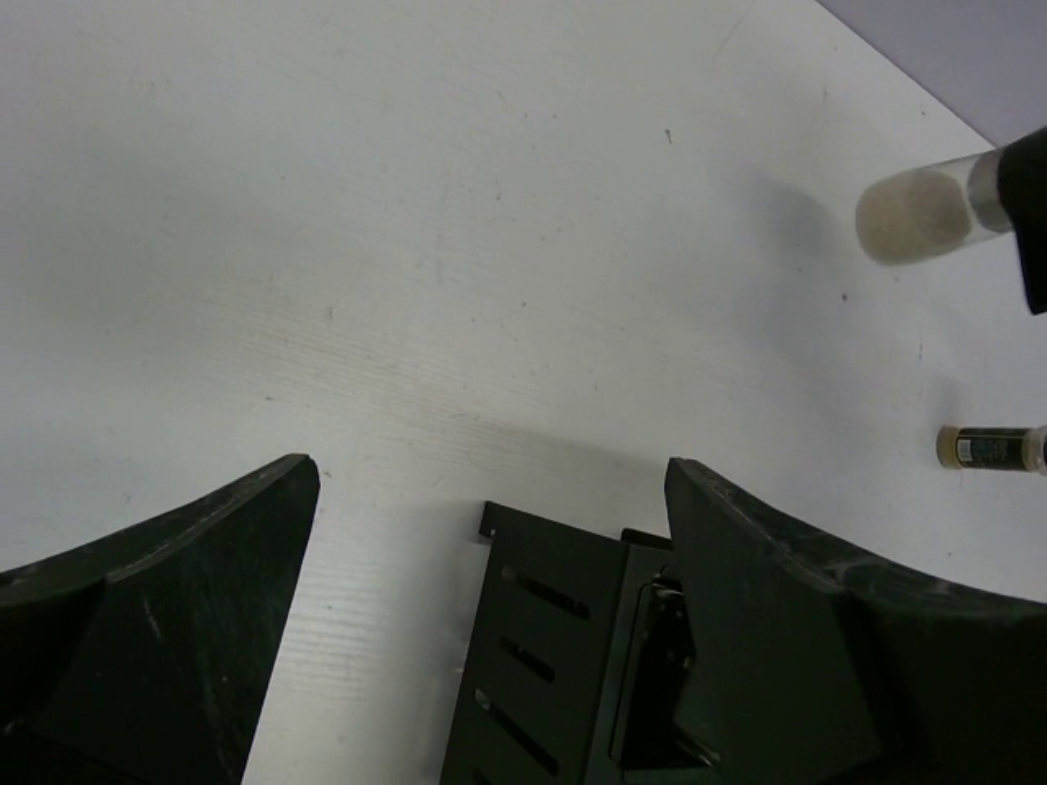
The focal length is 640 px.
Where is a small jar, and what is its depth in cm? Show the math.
Position in the image: (966, 448)
Endpoints: (991, 427), (991, 468)
Span in the image = 468 − 427 = 41 px
Physical span ≈ 3.5 cm
Depth = focal length × physical span ÷ span in the image = 640 × 3.5 ÷ 41 = 54.6 cm
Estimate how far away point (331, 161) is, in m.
0.328
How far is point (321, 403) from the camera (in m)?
0.324
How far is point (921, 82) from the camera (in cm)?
56.6
